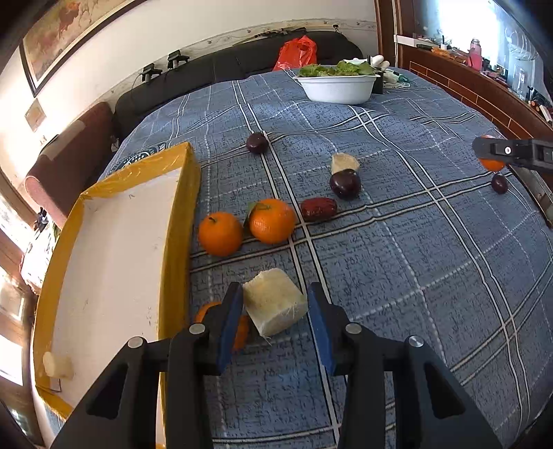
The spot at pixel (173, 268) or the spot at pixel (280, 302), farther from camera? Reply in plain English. Of the pair the spot at pixel (173, 268) and the spot at pixel (280, 302), the one farther out is the spot at pixel (173, 268).
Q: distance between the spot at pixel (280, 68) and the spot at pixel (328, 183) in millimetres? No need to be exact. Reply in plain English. Measured point to point, the spot at pixel (280, 68) and the spot at pixel (328, 183) are 1021 millimetres apart.
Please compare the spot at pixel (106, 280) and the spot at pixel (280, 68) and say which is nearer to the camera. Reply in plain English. Between the spot at pixel (106, 280) and the spot at pixel (280, 68), the lens is nearest to the spot at pixel (106, 280).
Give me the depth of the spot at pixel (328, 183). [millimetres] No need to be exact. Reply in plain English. By my estimate, the spot at pixel (328, 183) is 204 millimetres from the camera.
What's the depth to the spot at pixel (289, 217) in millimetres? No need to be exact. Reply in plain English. From the lens, the spot at pixel (289, 217) is about 158 millimetres away.
